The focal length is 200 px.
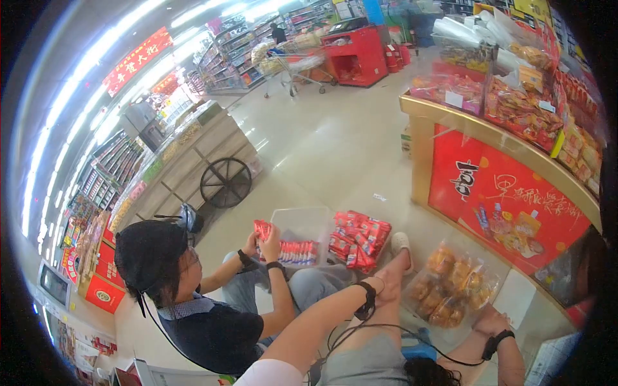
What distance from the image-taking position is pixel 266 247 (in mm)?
687

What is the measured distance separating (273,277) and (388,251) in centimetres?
68.1

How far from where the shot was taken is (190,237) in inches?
58.05

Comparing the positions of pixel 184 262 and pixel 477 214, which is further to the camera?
pixel 477 214

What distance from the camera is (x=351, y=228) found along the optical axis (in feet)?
3.377

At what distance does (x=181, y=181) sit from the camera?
4.391 ft

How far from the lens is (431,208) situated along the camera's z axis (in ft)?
3.348

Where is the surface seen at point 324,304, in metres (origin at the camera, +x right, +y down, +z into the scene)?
(0.021, 0.241, 0.380)

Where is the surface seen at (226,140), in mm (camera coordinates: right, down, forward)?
(-715, -432, 1458)

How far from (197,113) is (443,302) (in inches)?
78.49

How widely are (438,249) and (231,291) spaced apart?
0.816m

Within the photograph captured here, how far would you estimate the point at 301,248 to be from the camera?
3.076ft

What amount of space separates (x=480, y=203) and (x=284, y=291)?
0.904m

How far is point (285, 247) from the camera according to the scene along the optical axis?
968 millimetres

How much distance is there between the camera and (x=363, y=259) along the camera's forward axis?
0.905 m

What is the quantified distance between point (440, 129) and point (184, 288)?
925 mm

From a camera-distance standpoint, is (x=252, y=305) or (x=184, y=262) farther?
(x=252, y=305)

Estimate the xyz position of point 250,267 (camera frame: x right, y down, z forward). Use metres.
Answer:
(-0.268, 0.312, 0.757)

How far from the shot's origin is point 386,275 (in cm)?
56.0

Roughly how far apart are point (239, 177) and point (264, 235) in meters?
1.103
